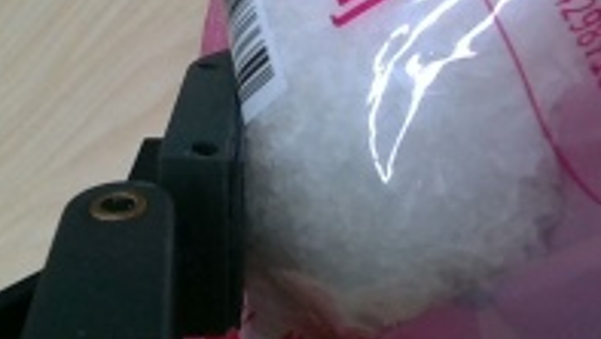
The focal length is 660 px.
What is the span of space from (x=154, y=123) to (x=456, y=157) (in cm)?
15.4

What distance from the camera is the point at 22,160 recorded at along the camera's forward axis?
217 millimetres

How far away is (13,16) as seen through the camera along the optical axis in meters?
0.249

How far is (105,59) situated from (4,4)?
0.212 ft

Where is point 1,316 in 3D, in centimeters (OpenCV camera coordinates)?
(-3.0, 1.5, 6.8)

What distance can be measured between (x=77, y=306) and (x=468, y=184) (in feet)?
0.123

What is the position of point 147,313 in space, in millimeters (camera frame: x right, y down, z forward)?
(-13, 12, 58)

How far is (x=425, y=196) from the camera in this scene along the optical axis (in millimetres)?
66

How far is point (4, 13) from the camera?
252 millimetres

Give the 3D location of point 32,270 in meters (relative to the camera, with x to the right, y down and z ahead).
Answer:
(-0.080, 0.030, 0.199)

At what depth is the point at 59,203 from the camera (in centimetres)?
20.5

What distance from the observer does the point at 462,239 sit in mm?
66

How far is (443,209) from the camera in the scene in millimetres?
66

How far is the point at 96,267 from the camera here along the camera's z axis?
6.3 centimetres

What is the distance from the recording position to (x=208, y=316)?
80 mm
